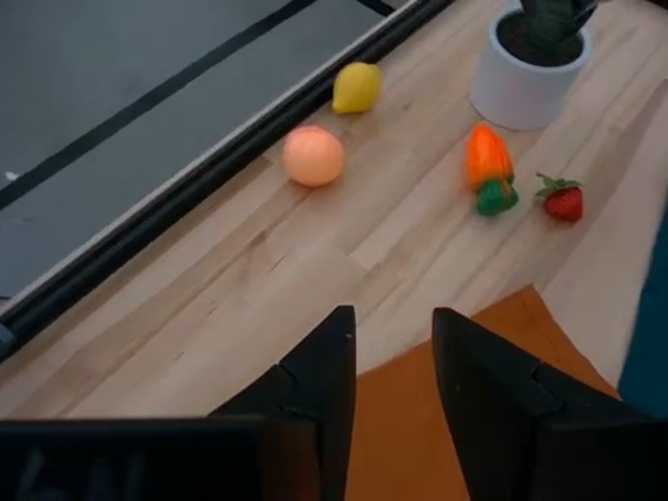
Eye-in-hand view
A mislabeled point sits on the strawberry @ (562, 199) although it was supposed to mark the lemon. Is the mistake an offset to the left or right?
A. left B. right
B
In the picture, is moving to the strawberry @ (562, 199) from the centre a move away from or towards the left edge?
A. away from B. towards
A
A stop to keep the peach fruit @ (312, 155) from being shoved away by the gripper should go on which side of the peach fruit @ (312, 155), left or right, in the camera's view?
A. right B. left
B
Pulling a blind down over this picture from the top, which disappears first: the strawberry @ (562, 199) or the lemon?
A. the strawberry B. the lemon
B
